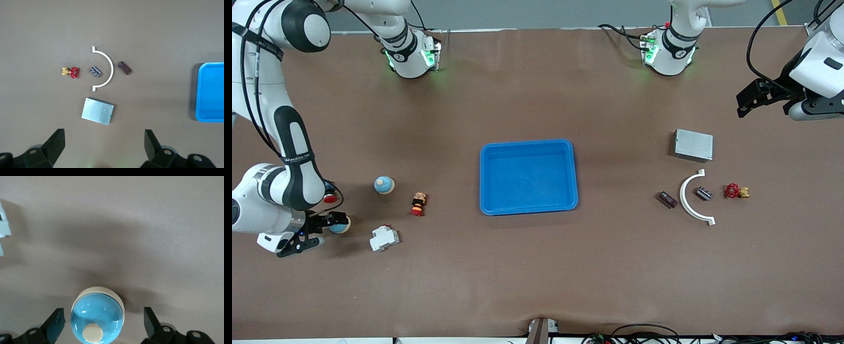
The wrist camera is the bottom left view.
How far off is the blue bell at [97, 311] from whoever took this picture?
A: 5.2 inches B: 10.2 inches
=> A
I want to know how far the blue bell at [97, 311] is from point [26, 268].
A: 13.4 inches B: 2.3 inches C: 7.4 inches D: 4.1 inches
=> D
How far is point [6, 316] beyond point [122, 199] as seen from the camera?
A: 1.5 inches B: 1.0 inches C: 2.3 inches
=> A
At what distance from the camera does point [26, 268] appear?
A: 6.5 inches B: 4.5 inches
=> A
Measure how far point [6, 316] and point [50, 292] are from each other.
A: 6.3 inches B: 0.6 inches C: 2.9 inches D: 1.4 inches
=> C
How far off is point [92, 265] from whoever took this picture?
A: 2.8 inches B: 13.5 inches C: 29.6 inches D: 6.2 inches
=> D
